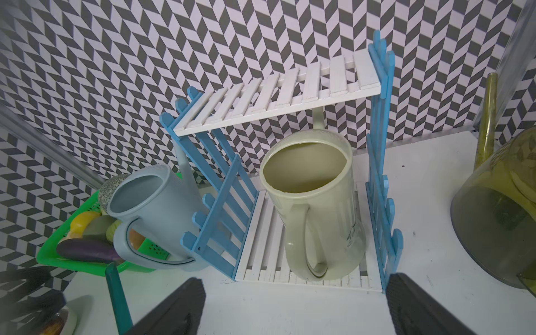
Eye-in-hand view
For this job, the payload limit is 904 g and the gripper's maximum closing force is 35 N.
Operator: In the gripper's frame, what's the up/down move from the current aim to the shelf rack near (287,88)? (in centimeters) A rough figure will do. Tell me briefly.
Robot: Roughly 7cm up.
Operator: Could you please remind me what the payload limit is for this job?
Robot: The payload limit for this job is 904 g.
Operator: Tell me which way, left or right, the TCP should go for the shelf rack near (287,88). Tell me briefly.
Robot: Right, that's it.
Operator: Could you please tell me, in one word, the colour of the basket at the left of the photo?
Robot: Green
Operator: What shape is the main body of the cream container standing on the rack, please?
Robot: Roughly cylindrical, slightly tapered
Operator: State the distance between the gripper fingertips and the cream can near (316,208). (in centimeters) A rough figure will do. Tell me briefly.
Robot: Around 12cm to the cream can near (316,208).
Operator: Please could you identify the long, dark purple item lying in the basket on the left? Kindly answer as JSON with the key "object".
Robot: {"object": "eggplant"}
